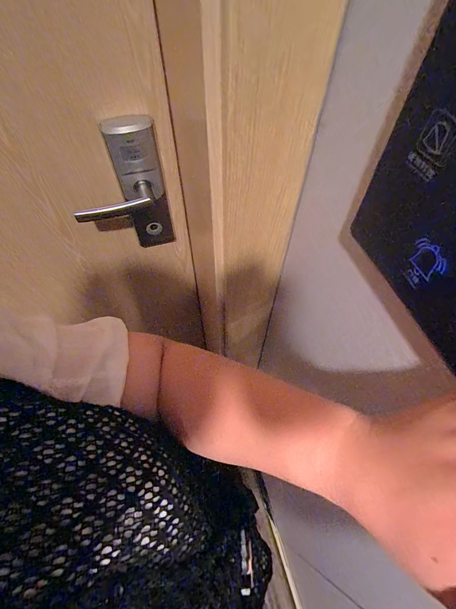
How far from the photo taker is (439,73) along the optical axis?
0.132 m

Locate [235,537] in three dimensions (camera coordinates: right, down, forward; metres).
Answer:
(0.006, 0.210, 0.274)

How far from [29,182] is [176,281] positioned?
339 mm

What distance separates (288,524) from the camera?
59.4 centimetres

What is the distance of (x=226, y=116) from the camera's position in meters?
0.231

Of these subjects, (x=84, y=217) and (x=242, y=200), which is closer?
(x=242, y=200)

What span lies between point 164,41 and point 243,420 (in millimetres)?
494

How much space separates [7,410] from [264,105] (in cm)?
25.8

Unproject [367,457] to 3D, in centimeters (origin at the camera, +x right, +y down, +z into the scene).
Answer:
(7.0, 7.6, 15.1)

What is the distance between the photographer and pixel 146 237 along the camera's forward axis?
60.9cm

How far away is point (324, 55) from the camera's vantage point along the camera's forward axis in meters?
0.209

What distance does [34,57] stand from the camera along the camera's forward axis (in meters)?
0.308

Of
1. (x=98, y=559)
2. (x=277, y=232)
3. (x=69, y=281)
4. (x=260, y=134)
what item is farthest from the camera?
(x=69, y=281)

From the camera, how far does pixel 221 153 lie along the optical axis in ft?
0.847

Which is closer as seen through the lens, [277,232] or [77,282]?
[277,232]

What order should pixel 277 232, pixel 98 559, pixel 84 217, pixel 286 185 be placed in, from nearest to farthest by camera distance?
pixel 98 559 → pixel 286 185 → pixel 277 232 → pixel 84 217

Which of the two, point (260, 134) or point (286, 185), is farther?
point (286, 185)

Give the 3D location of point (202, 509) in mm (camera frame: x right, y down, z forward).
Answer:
(-20, 154, 227)

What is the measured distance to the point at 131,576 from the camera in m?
0.166

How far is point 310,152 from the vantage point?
26.5 cm

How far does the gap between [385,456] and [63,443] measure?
0.172 meters

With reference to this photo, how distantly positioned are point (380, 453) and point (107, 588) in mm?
156

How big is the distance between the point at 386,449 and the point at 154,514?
140mm
